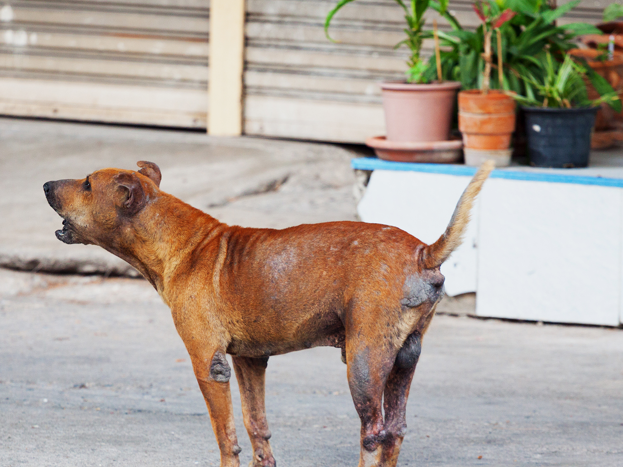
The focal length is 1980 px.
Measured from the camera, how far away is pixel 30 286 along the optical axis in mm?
14441

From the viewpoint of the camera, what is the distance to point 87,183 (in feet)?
24.3

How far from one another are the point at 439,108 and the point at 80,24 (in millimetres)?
8102

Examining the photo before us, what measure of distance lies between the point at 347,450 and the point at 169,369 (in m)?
2.72

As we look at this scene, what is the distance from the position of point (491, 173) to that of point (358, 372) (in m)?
6.12

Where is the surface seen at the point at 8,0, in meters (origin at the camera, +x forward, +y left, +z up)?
(21.00, 3.22, 2.48)

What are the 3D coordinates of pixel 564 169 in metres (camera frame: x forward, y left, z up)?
(13.17, -1.68, 0.43)

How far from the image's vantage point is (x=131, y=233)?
7443mm

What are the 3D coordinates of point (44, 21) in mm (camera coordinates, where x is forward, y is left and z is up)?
(20897, 2824, 2241)

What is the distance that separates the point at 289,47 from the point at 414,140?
21.1 ft

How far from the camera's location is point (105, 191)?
734cm

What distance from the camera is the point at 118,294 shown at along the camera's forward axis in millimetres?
14247

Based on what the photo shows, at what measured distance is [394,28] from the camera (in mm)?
19236

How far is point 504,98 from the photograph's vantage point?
13.0m

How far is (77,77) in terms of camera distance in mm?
20962

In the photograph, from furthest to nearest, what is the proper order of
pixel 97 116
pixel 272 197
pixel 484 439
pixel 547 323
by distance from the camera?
pixel 97 116 > pixel 272 197 > pixel 547 323 > pixel 484 439

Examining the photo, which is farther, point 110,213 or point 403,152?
point 403,152

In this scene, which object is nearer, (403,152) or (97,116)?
(403,152)

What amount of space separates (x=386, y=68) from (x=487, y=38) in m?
6.55

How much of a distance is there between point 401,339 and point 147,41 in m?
13.9

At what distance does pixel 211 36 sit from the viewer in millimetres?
19956

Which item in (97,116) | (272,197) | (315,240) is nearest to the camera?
(315,240)
